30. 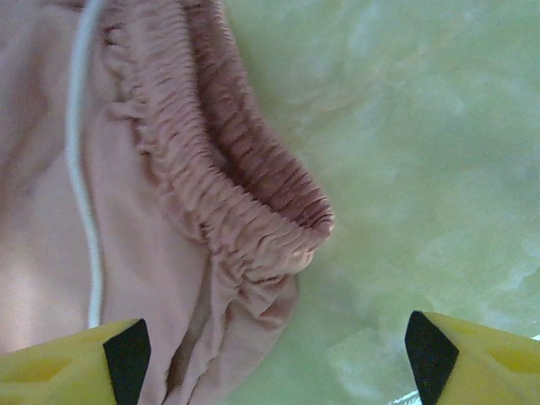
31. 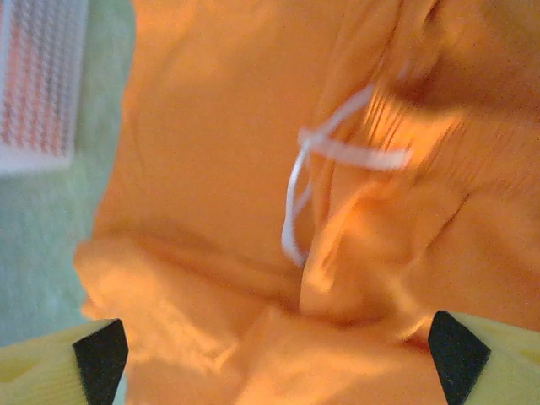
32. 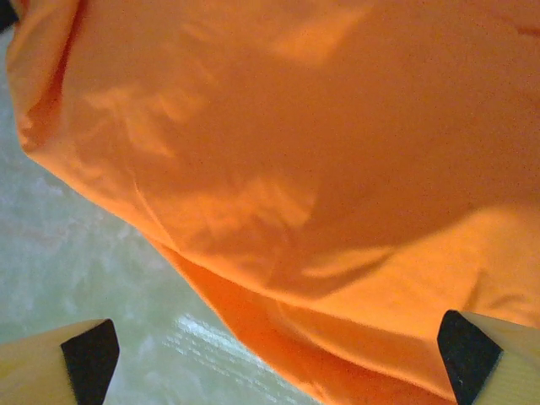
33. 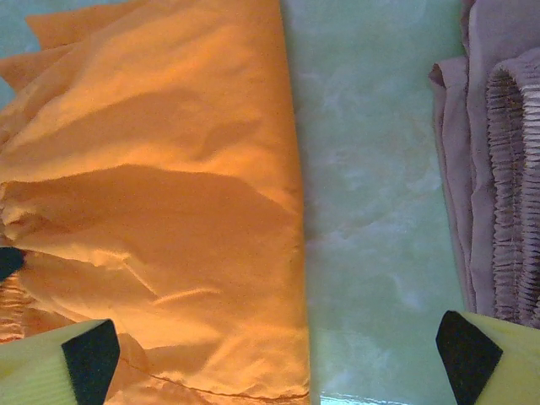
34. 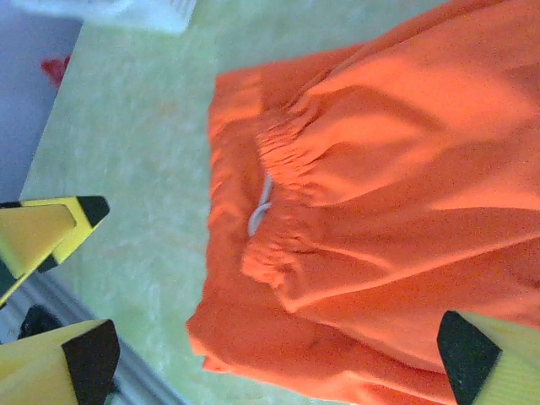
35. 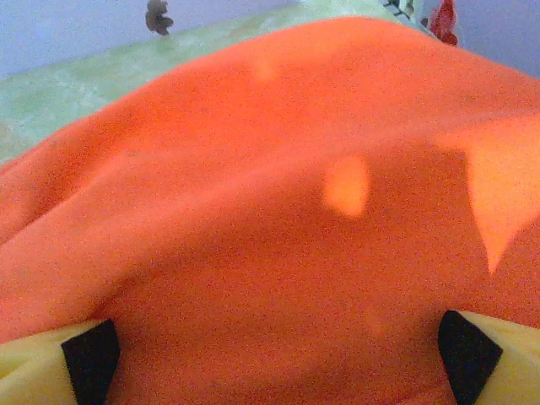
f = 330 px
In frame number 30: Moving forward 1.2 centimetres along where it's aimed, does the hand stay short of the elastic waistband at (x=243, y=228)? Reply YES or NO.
YES.
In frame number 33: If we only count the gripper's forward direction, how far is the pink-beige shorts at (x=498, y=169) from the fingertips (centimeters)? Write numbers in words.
Ten centimetres.
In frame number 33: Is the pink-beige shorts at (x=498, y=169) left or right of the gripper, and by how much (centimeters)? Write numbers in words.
Right twelve centimetres.
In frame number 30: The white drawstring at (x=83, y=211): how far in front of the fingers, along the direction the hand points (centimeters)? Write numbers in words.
Eight centimetres.
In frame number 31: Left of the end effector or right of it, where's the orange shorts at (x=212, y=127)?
Left.
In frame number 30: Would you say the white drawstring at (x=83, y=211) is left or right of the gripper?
Left.
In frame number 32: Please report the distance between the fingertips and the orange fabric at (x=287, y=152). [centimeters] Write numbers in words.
Eleven centimetres.
